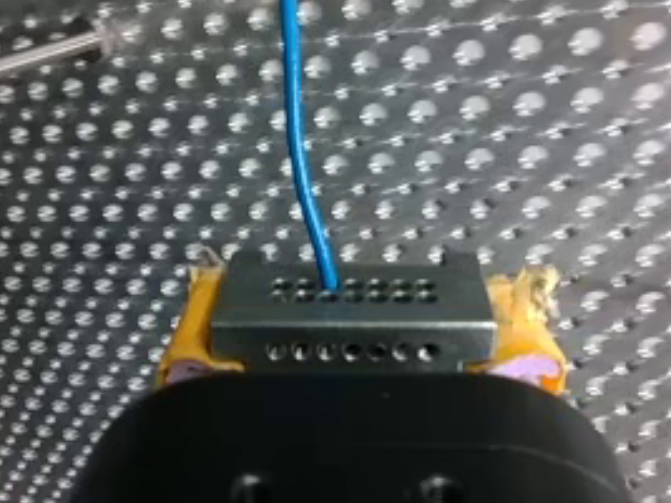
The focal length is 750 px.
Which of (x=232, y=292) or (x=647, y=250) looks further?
(x=647, y=250)

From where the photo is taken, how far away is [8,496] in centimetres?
50.6

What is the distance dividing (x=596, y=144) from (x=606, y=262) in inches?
2.27

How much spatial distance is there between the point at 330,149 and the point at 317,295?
0.199 m

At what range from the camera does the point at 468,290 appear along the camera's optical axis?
4.55 inches

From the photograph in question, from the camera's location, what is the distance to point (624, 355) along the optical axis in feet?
1.073

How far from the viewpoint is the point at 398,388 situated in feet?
0.287

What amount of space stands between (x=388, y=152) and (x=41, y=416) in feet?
0.937

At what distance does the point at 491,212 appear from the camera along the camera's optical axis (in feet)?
0.974

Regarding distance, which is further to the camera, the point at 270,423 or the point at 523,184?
the point at 523,184

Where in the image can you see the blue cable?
(297, 94)

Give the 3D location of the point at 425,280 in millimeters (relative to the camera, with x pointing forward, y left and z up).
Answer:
(118, -14, -5)

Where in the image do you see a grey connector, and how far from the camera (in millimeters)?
[348,292], 116 millimeters

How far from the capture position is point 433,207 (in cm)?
30.3

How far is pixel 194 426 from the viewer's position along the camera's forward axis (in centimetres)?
8.2

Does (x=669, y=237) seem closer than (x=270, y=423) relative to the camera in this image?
No

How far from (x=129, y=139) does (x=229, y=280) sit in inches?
9.57

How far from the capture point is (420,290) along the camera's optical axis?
116 mm

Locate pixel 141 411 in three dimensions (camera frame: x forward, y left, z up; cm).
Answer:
(8.5, 2.2, -1.8)
